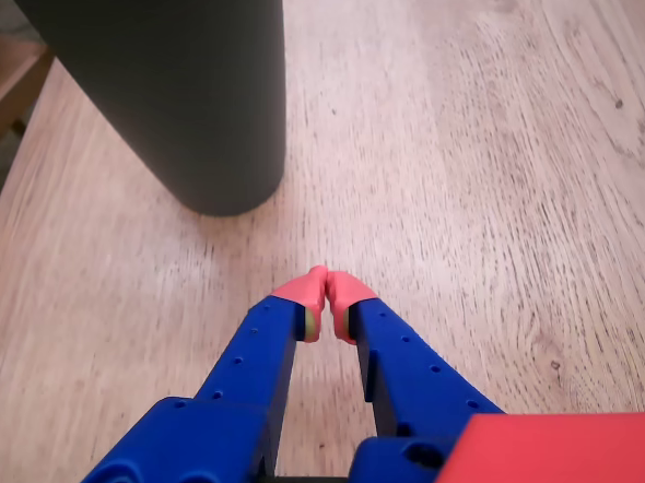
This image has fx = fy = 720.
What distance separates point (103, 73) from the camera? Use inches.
7.6 inches.
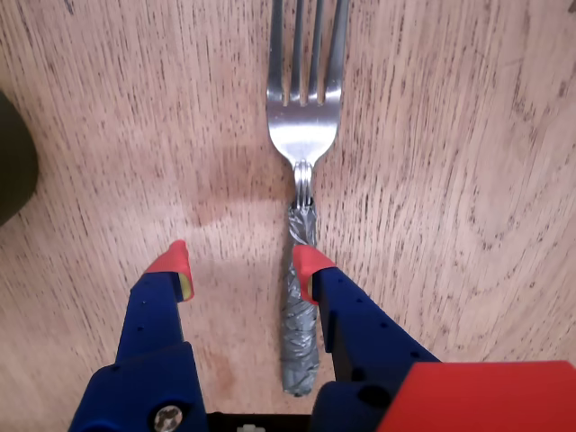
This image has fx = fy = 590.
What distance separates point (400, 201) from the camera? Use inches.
9.0 inches.
